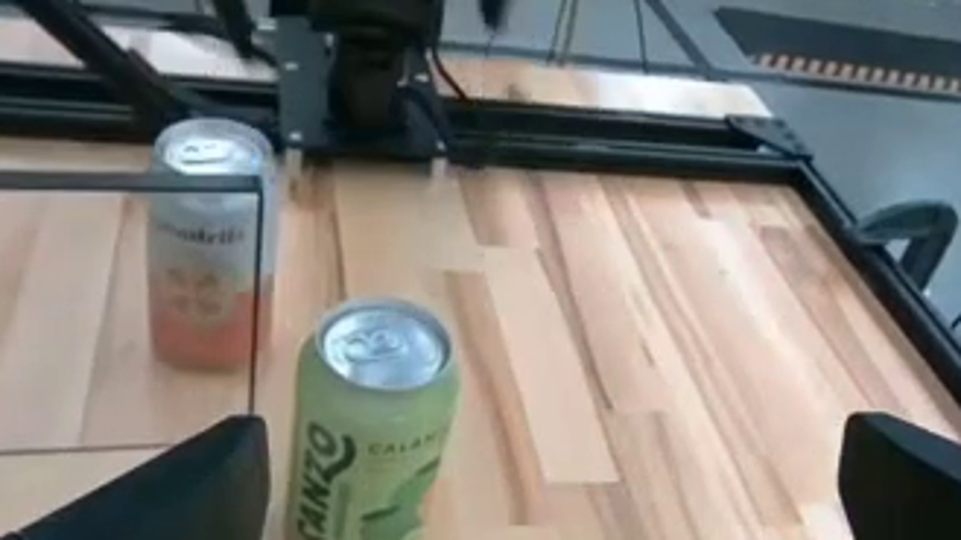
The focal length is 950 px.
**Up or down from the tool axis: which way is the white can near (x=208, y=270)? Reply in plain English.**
In the gripper frame, pointing straight at the white can near (x=208, y=270) requires the gripper to move down.

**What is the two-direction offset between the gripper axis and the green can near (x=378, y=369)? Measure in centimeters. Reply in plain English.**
The alignment correction needed for the green can near (x=378, y=369) in gripper coordinates is 5.0 cm left and 10.0 cm down.

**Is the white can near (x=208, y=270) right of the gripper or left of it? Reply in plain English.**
The side of the gripper that the white can near (x=208, y=270) is on is the left.

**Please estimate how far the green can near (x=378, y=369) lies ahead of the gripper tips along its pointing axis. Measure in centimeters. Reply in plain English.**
Only counting the approach direction, the green can near (x=378, y=369) is forward of the fingertip plane by 23.2 cm.

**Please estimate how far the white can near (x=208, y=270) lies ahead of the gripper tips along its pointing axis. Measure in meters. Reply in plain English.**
The gripper's remaining advance to be level with the white can near (x=208, y=270) is 0.336 m.

